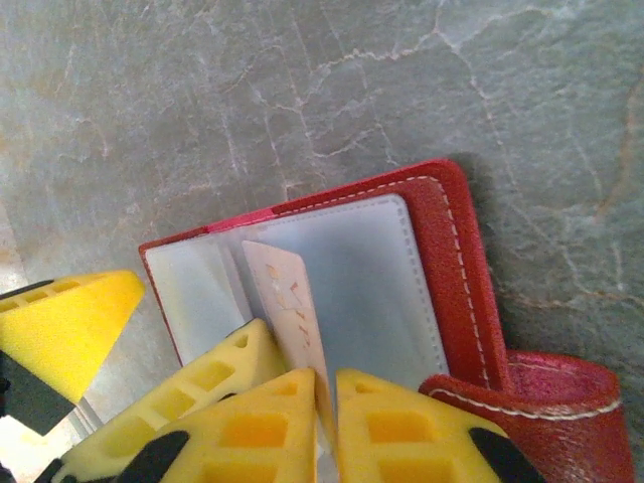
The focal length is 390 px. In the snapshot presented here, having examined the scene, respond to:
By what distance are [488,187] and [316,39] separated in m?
0.054

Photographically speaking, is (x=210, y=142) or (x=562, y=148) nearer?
(x=562, y=148)

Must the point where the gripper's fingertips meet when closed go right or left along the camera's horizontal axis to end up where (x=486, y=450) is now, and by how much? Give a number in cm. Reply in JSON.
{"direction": "right", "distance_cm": 2.3}

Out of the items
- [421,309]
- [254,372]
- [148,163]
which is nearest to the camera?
[421,309]

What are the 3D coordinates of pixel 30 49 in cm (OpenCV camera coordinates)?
(-18.8, -12.0, 24.9)

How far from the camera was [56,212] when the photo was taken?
1.030 feet

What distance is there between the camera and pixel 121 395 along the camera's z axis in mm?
325

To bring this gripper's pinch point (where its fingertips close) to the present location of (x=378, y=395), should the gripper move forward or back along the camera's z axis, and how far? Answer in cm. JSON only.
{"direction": "back", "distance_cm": 1.8}

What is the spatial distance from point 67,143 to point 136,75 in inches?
4.77

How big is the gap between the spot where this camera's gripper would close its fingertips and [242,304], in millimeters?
50

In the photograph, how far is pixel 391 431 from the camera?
0.235ft

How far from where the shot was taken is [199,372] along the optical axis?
10.7cm

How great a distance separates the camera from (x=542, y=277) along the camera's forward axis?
0.072 meters

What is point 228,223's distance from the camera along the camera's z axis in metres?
0.135

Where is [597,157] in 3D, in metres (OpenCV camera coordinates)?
(0.043, -0.013, 0.062)

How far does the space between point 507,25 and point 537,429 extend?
66 millimetres

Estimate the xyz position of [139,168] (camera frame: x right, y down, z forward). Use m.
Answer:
(-0.086, -0.032, 0.181)

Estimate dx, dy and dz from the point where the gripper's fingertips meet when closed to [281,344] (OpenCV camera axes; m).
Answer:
(-0.014, -0.003, 0.024)

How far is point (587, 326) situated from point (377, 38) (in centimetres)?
6.9

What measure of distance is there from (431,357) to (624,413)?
0.034 meters

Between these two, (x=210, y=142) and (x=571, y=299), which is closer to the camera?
(x=571, y=299)

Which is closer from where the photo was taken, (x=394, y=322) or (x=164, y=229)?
(x=394, y=322)

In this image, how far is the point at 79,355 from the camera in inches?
6.91

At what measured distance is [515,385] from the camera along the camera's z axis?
0.074m

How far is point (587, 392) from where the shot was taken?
0.215ft

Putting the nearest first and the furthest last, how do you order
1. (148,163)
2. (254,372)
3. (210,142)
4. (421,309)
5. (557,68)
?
(557,68) < (421,309) < (254,372) < (210,142) < (148,163)
